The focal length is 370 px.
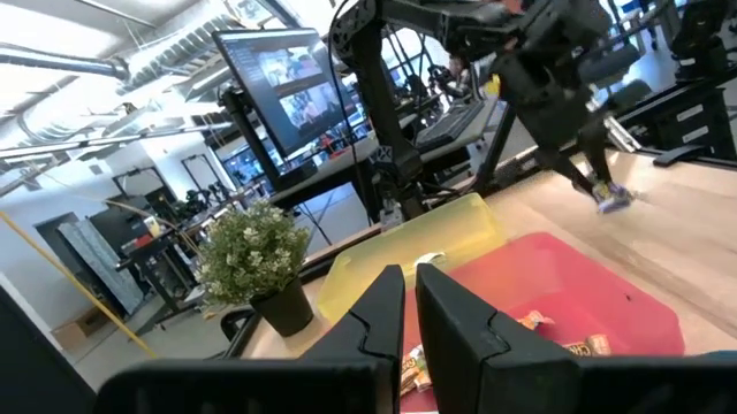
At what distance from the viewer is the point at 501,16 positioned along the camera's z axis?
1.438ft

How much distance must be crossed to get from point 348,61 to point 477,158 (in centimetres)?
50.3

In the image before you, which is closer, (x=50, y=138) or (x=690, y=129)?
(x=690, y=129)

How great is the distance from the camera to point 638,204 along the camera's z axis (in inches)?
18.16

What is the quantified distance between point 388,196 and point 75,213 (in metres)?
5.26

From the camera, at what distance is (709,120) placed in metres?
0.69

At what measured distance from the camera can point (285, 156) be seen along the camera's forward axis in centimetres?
115.7

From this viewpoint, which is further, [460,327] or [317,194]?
[317,194]

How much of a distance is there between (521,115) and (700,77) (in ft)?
1.73

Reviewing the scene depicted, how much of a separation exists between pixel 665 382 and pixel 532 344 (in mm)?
27

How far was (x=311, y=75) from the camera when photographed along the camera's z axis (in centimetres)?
147.7

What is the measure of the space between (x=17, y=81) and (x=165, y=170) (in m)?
1.69

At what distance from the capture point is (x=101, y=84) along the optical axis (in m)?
3.98

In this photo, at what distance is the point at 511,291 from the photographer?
1.293 feet

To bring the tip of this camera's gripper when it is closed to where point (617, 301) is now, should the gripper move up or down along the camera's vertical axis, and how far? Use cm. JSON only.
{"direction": "down", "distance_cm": 4.9}

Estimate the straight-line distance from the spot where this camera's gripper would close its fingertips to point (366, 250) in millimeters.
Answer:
545

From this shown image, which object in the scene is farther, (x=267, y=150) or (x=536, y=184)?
(x=267, y=150)

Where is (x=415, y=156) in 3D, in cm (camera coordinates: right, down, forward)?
(8.4, -10.4, 71.8)

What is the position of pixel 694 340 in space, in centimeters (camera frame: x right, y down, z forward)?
(23.6, 9.5, 26.9)

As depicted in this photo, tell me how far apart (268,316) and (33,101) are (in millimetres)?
4783

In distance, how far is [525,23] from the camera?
0.42 m

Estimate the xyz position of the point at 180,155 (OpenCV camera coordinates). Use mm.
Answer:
(-2562, -738, 4966)

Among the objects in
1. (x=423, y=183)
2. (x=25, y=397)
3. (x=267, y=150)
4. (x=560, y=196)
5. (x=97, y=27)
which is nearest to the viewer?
(x=560, y=196)

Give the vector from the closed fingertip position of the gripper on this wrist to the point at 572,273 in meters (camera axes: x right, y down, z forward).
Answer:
(0.174, 0.038, 0.230)

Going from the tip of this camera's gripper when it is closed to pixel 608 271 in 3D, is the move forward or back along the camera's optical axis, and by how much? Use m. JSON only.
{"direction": "forward", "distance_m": 0.167}

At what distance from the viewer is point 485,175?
742mm

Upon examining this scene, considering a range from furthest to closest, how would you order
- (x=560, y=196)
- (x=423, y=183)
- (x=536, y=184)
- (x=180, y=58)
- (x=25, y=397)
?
(x=180, y=58), (x=25, y=397), (x=423, y=183), (x=536, y=184), (x=560, y=196)
